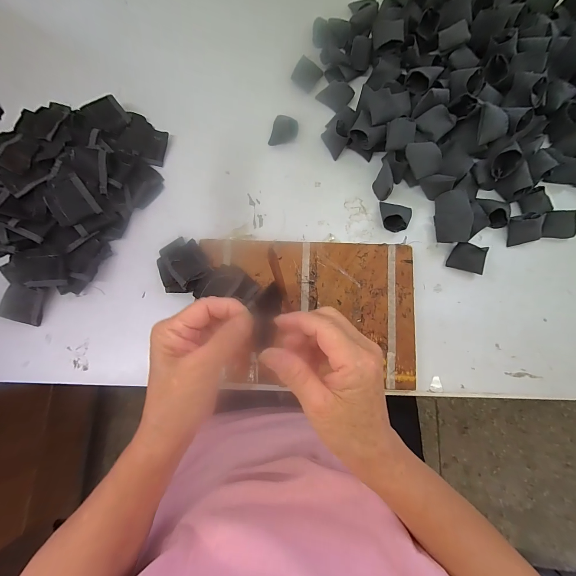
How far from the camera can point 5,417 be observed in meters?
0.671

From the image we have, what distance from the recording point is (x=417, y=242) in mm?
370

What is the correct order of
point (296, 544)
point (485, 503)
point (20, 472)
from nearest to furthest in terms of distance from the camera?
1. point (296, 544)
2. point (20, 472)
3. point (485, 503)

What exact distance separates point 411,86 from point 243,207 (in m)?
0.277

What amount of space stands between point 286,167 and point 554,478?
1393 millimetres

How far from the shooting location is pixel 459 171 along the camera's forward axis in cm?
36.7

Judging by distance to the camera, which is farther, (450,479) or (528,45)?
(450,479)

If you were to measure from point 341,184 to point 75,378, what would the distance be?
1.388 feet

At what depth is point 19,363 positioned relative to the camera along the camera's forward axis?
0.360 meters

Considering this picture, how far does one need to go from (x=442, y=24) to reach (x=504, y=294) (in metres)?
0.371

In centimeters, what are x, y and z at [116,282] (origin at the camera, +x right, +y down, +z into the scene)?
(-22.6, -0.7, 37.6)

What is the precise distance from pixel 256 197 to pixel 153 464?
31.8 cm

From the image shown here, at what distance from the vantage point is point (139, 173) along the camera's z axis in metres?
0.386

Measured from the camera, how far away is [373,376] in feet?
0.587

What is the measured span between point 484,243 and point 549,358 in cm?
16.0

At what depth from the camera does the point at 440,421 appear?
3.395 feet

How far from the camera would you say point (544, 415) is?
103.2 centimetres

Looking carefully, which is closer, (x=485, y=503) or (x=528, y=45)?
(x=528, y=45)

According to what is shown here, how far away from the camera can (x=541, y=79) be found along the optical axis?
0.336 meters

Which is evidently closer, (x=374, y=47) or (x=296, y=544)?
(x=296, y=544)

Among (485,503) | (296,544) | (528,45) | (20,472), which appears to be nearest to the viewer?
(296,544)

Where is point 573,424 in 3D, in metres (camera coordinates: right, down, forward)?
(1.026, 0.490, 1.026)

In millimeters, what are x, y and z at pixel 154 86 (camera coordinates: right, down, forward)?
(-201, -302, 428)
